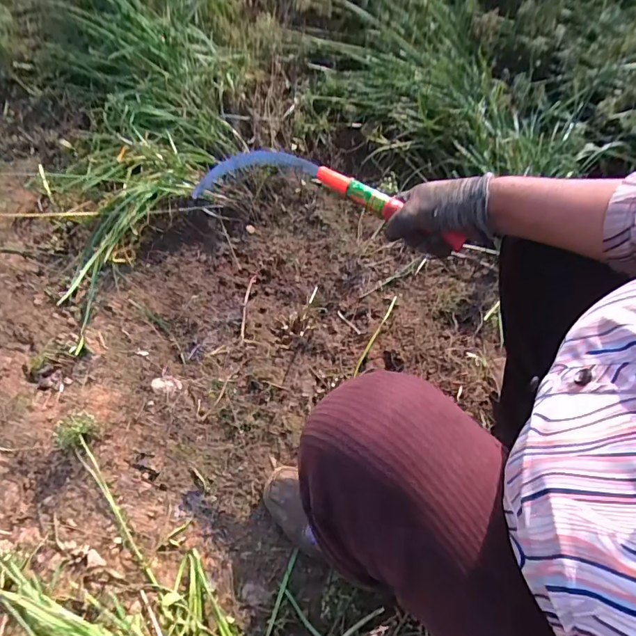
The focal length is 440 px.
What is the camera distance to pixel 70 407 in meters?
0.768

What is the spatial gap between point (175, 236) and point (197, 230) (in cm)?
5.5

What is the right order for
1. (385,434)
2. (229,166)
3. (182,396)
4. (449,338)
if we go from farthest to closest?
1. (449,338)
2. (182,396)
3. (229,166)
4. (385,434)

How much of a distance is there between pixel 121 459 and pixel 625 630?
2.306 feet

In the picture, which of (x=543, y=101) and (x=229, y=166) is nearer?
(x=229, y=166)

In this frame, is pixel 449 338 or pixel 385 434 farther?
pixel 449 338

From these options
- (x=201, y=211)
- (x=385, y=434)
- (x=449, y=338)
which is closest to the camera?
(x=385, y=434)

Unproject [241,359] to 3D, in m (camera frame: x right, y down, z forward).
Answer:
(-0.145, 0.078, 0.822)

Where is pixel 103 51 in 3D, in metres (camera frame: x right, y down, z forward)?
(-0.605, -0.750, 1.227)

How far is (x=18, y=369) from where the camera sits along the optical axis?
827 mm

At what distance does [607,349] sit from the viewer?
290 millimetres

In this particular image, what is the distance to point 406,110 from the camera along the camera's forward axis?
45.79 inches

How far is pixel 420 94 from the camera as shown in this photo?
1167 mm

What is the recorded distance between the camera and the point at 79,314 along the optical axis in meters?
0.886

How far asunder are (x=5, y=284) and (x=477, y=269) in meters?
1.025

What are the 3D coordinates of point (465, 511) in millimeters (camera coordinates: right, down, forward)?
(96, 126, 285)

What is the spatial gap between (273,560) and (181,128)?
975mm

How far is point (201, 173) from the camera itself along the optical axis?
3.379 feet

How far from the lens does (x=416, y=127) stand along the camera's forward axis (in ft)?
3.718

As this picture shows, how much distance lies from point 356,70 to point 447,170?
0.396 meters

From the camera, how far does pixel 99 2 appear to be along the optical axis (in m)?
1.309

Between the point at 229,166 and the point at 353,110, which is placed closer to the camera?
the point at 229,166

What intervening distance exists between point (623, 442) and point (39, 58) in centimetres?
181.2
